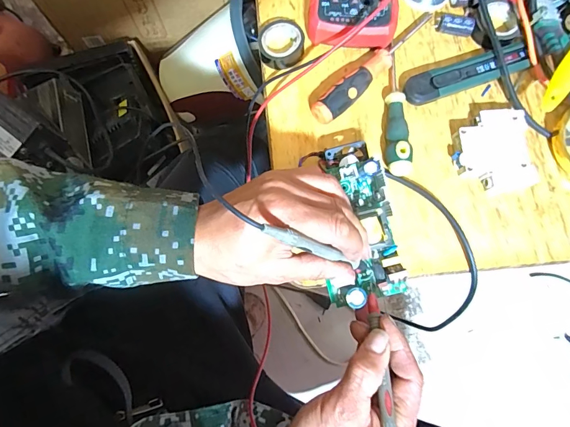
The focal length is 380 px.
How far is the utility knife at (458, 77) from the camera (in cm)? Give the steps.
Edge pixels: (404, 94), (526, 53)
True size across the view: about 13.1 cm
Apparent size = sqrt((526 - 404)^2 + (94 - 53)^2) = 129 px
Depth = focal length * true size / apparent size = 380 * 13.1 / 129 = 38.6 cm
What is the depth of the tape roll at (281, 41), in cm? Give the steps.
Edge pixels: (281, 18), (281, 69)
True size across the view: about 5.4 cm
Apparent size = 69 - 18 = 51 px
Depth = focal length * true size / apparent size = 380 * 5.4 / 51 = 40.2 cm
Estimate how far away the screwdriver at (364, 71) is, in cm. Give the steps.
Edge pixels: (316, 119), (426, 13)
True size across the view: about 15.5 cm
Apparent size = sqrt((426 - 316)^2 + (119 - 13)^2) = 153 px
Depth = focal length * true size / apparent size = 380 * 15.5 / 153 = 38.5 cm
